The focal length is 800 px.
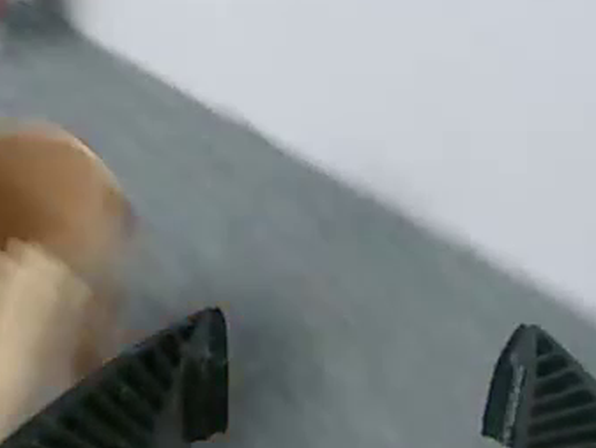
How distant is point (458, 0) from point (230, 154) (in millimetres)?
190

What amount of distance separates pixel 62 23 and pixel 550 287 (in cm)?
41.5

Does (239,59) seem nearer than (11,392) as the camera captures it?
No

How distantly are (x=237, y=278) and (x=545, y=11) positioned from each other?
23.0 centimetres

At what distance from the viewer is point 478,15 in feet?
1.465

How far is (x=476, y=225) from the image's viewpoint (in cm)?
52.5

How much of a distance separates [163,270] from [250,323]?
6.4 centimetres

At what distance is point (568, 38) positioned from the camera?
42.9 centimetres

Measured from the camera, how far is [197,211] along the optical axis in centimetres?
51.8

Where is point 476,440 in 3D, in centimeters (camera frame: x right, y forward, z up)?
(9.4, 43.7, -11.3)

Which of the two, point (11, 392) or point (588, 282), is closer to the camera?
point (11, 392)

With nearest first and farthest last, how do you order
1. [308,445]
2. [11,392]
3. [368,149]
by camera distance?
[11,392] → [308,445] → [368,149]

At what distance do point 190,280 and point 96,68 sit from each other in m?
0.211

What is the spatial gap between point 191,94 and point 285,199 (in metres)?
0.126

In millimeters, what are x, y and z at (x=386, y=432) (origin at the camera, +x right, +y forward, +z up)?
(46, 433, -110)

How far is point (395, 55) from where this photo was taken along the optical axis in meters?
0.489

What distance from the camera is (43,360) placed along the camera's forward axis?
0.913 feet

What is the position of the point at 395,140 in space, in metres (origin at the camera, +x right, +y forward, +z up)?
(0.064, 0.525, 0.054)

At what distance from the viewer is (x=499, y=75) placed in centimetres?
46.2

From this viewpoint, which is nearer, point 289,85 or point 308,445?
point 308,445

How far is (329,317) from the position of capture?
1.566ft

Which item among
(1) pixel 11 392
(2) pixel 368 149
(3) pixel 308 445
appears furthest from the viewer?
(2) pixel 368 149

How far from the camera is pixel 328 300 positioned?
0.486m
